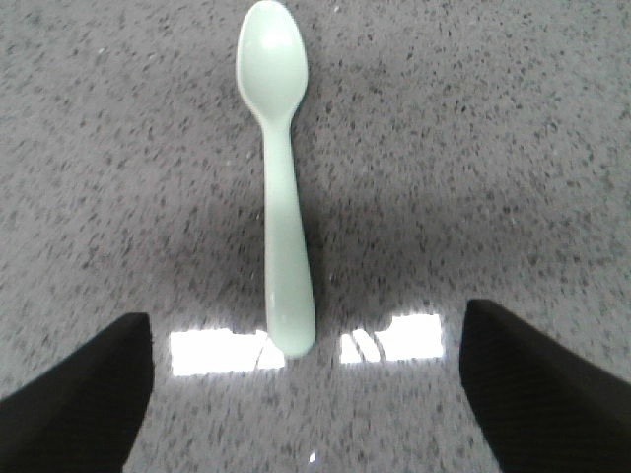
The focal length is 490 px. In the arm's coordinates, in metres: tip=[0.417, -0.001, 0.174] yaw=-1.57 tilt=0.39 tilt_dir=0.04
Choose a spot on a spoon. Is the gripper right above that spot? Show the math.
Spoon: at (281, 227)
Where the gripper would land: (304, 284)
Gap right in the image: about -0.010 m
Gap up in the image: about 0.025 m
Image right, in the arm's axes = (cos(yaw), sin(yaw)) = (cos(-1.57), sin(-1.57)) = (0.001, -1.000)
Image up, in the arm's axes = (-sin(yaw), cos(yaw)) = (1.000, 0.001)
Move = gap right * image right + gap up * image up = -0.010 * (0.001, -1.000) + 0.025 * (1.000, 0.001) = (0.025, 0.010) m
New position = tip + move = (0.417, -0.001) + (0.025, 0.010) = (0.442, 0.009) m
Length of the move = sqrt(0.025^2 + 0.010^2) = 0.027 m
Lined up (within 0.02 m)? 0.027 >= 0.02, so no
